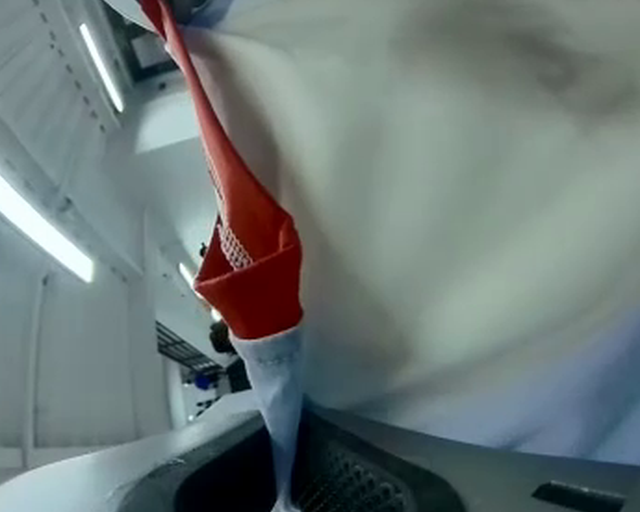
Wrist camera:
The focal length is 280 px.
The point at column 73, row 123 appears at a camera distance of 208.3 centimetres.
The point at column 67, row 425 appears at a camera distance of 131.5 centimetres.
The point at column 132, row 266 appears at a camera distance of 275.5 centimetres.
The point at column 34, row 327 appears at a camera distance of 129.6 centimetres.
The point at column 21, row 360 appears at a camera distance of 110.0 centimetres.
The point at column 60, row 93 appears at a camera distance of 186.9 centimetres.
